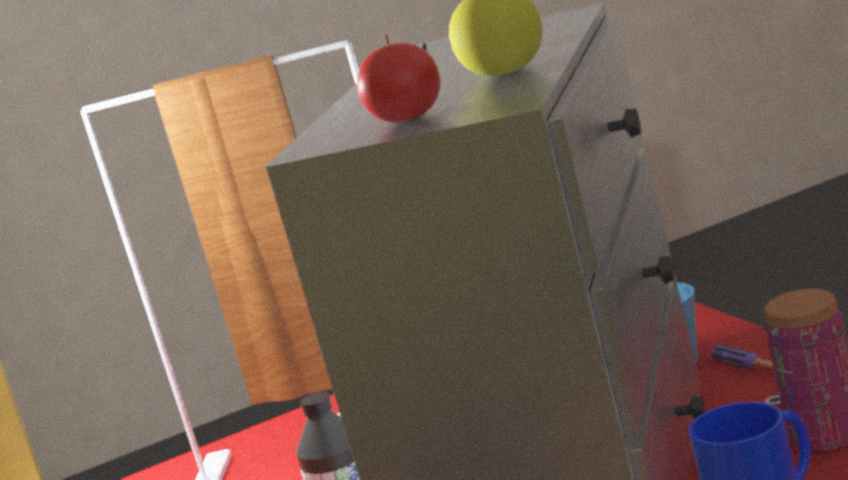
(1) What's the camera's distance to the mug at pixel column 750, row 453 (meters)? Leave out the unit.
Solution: 1.35
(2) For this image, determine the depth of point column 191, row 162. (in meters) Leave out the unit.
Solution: 1.72
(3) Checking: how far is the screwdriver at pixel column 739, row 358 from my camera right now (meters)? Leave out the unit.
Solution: 1.76
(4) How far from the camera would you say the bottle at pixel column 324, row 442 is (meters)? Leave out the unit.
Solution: 1.54
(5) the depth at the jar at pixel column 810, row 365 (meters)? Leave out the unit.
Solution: 1.49
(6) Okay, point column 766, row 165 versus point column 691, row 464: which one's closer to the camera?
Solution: point column 691, row 464
